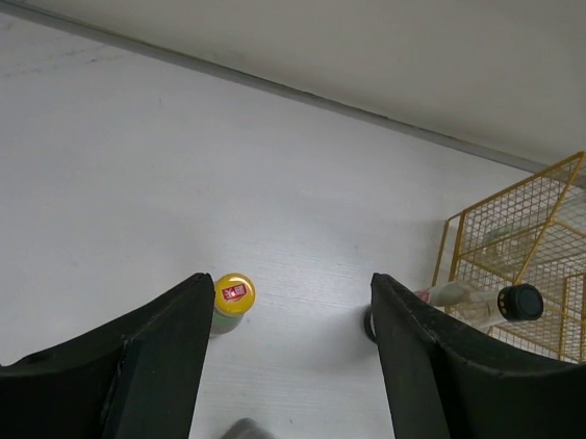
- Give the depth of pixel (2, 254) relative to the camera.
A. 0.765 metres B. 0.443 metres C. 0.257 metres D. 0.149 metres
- B. 0.443 metres
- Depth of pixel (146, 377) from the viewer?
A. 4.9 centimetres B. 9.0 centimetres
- B. 9.0 centimetres
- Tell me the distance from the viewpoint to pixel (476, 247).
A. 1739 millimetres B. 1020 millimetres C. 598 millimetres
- C. 598 millimetres
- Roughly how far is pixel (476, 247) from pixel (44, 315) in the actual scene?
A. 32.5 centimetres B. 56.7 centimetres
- B. 56.7 centimetres
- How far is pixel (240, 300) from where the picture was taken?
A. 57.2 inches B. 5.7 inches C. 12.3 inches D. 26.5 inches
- C. 12.3 inches
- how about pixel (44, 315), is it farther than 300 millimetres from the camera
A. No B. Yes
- B. Yes
